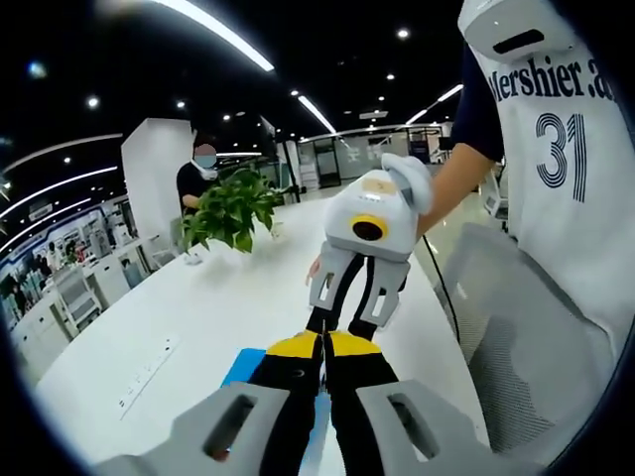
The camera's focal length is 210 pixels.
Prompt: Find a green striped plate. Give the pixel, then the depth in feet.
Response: No green striped plate in this image

